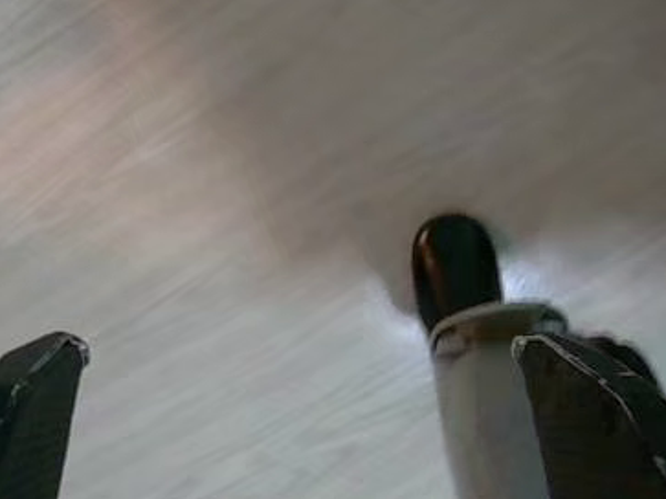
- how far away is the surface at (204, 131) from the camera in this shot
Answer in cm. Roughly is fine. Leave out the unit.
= 62
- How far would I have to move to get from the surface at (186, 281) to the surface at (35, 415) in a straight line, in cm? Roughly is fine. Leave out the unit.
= 56
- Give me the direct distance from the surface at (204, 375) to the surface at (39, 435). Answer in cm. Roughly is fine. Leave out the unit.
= 57
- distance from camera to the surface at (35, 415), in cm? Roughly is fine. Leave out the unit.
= 8
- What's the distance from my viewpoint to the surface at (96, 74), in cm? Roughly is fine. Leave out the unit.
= 61
